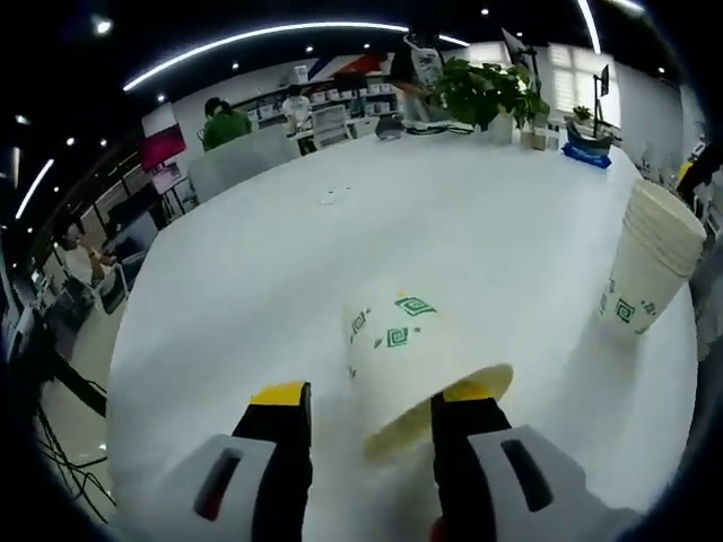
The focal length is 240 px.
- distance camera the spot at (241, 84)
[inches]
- 119.4 inches.
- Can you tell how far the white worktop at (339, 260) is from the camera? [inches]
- 10.0 inches.
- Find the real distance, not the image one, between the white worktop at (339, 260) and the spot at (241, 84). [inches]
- 202.0 inches.
